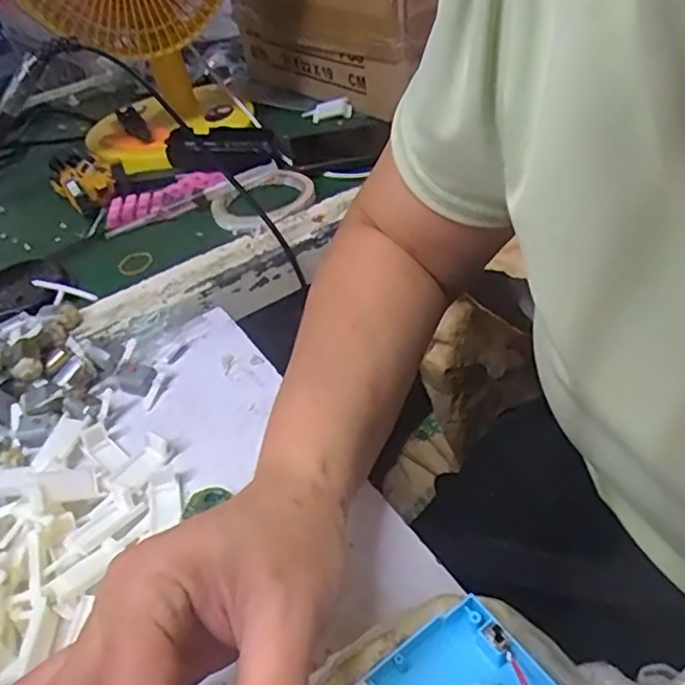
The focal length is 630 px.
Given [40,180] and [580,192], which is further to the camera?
[40,180]

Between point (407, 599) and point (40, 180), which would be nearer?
point (407, 599)

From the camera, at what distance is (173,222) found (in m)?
0.597

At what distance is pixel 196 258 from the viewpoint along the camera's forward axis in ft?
1.709

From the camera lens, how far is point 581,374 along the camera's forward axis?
253mm

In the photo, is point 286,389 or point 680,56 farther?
point 286,389

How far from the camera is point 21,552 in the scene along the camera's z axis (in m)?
0.337

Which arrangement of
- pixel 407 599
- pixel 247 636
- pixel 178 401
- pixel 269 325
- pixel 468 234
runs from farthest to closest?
1. pixel 269 325
2. pixel 178 401
3. pixel 468 234
4. pixel 407 599
5. pixel 247 636

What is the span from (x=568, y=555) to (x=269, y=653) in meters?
0.223

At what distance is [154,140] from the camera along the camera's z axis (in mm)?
673

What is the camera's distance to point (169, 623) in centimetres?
18.6

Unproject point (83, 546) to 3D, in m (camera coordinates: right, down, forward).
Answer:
(-0.140, 0.110, 0.339)

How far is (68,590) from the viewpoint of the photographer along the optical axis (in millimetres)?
317

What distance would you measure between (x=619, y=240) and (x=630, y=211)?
1.1 centimetres

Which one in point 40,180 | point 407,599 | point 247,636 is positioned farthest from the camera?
point 40,180

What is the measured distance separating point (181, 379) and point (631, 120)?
0.323 metres

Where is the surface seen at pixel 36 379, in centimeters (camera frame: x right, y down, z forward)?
(-21.1, 2.6, 43.3)

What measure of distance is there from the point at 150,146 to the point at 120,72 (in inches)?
10.38

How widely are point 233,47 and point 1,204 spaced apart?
392 mm

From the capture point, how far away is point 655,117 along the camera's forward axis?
21.6cm

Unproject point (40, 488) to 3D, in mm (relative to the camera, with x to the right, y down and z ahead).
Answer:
(-167, 81, 348)

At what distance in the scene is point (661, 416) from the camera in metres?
0.230

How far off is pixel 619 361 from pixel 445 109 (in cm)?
14.0
